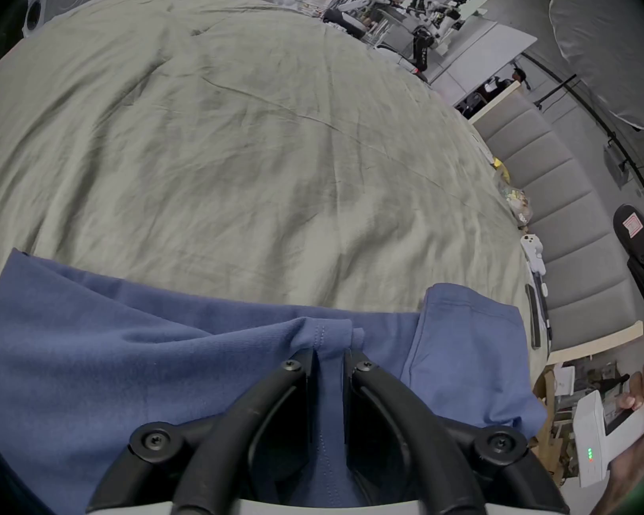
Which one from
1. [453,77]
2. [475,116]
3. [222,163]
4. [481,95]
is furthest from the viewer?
[481,95]

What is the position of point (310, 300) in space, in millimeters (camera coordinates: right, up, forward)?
(-7, -27, 139)

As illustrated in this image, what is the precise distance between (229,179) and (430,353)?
20.6cm

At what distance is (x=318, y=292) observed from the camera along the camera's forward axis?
14.4cm

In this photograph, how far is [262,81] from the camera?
0.644 feet

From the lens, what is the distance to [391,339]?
0.156m

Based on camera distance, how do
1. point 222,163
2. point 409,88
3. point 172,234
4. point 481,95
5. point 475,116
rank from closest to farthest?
point 172,234
point 222,163
point 409,88
point 475,116
point 481,95

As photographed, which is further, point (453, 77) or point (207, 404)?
point (453, 77)

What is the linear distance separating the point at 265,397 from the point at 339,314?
3.17 inches

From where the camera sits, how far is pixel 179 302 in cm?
10.1

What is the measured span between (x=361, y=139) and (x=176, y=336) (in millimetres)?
257

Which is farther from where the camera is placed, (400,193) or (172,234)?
(400,193)

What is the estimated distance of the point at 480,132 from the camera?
0.825 m

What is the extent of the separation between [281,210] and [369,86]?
1.183 ft

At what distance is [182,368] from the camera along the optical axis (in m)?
0.088

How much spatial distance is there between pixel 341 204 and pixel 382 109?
0.838 feet

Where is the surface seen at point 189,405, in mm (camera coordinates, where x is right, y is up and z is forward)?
(-66, -74, 85)

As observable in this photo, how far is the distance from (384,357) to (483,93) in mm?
4170

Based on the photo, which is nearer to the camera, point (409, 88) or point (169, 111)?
point (169, 111)

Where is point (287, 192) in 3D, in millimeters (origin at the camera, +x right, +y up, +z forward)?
(-25, 48, 160)

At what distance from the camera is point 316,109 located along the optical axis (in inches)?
8.66

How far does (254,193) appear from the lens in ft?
0.479

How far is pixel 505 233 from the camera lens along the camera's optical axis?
1.419 ft
